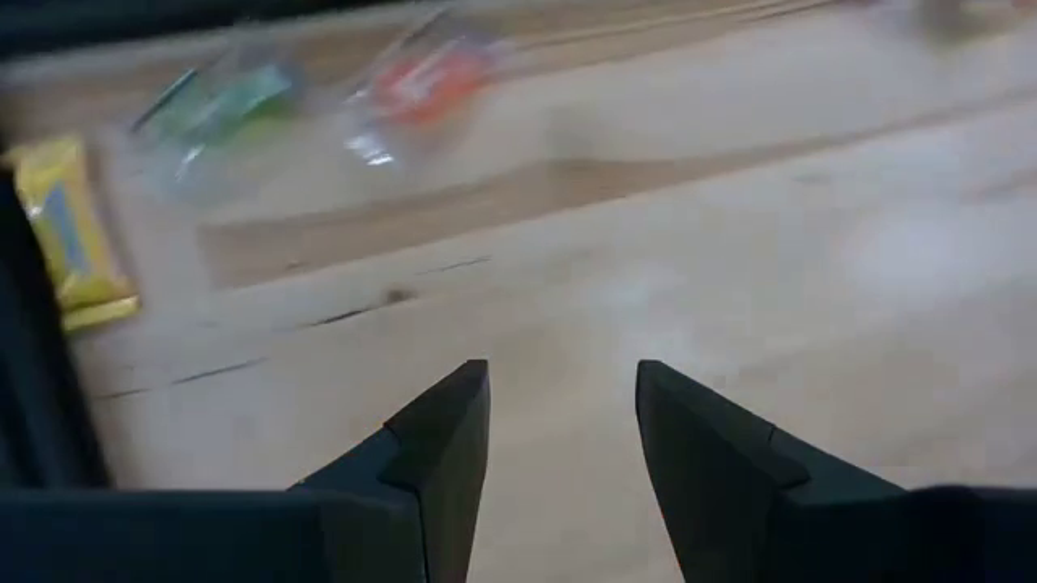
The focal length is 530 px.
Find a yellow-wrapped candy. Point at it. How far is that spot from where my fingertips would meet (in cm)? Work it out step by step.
Where the fingertips would meet: at (570, 387), depth ≈ 11.0 cm
Yellow-wrapped candy: at (94, 292), depth ≈ 18.5 cm
Ahead = object depth − fingertip depth = 18.5 − 11.0 = 7.5 cm
Right of the fingertips ≈ -16.2 cm
Down from the fingertips ≈ -2.0 cm
Straight-line distance = √(ahead² + right² + down²) = √(7.5² + (-16.2)² + (-2.0)²) = 18.0 cm
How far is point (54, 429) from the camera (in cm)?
18.1
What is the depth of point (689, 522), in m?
0.081
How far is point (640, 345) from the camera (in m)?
0.230
